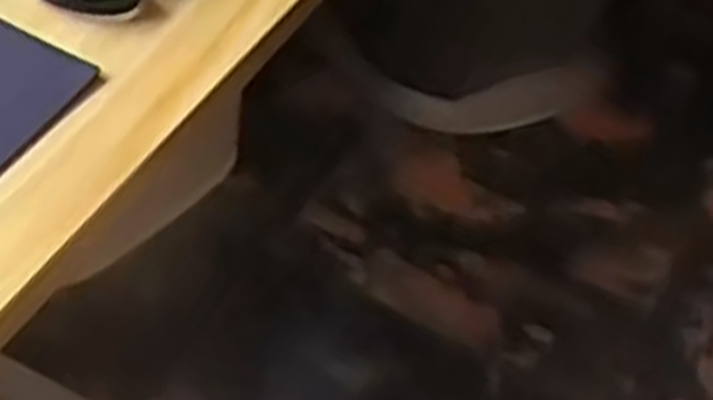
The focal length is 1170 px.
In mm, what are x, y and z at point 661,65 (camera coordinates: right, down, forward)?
(400, -180, 1606)

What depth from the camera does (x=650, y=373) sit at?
1357 mm

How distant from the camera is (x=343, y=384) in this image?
1252 mm

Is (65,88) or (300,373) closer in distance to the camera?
(65,88)

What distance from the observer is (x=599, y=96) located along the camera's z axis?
161.2cm

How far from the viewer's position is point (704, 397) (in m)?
1.35

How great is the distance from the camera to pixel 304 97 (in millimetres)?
1484

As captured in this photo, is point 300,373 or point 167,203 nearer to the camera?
point 300,373

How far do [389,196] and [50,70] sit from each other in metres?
1.11

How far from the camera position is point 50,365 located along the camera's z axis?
124.2 cm

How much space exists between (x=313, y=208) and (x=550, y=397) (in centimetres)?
35.0

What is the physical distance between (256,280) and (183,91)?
3.215ft

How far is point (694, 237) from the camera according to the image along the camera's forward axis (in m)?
1.51

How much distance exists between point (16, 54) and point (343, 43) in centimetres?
118.4

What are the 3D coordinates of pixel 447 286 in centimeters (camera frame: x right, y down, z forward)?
(10.3, 10.0, 139.6)

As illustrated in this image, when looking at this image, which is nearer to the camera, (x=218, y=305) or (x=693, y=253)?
(x=218, y=305)

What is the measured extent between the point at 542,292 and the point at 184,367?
1.399 feet

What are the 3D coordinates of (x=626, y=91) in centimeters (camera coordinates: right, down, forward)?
(35.6, -14.7, 161.3)

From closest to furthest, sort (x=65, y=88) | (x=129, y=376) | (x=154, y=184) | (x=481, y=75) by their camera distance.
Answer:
(x=65, y=88), (x=129, y=376), (x=154, y=184), (x=481, y=75)

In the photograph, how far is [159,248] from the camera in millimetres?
1334

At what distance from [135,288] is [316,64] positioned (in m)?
0.41

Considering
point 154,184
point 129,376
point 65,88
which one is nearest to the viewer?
point 65,88

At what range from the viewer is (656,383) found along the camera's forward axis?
1352 mm
